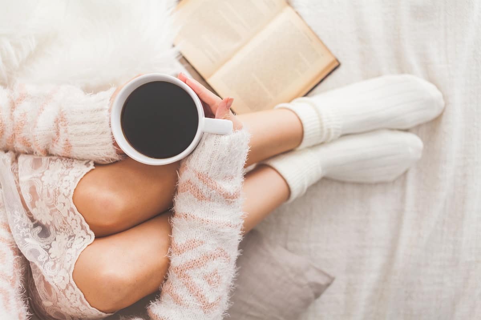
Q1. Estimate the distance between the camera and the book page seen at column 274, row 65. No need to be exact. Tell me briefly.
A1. Estimated at 76 centimetres.

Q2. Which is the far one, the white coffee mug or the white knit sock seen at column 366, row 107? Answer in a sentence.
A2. The farther one is the white knit sock.

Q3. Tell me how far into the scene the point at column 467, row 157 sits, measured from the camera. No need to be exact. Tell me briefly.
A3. 75 centimetres, roughly.

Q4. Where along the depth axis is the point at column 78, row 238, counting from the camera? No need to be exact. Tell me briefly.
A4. 56 centimetres or so.

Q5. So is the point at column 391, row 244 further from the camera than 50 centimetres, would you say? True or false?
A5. True

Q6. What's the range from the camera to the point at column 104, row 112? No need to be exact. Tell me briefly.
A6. Roughly 56 centimetres.

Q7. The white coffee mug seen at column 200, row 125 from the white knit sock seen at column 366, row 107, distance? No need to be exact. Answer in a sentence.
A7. It comes to 32 centimetres.

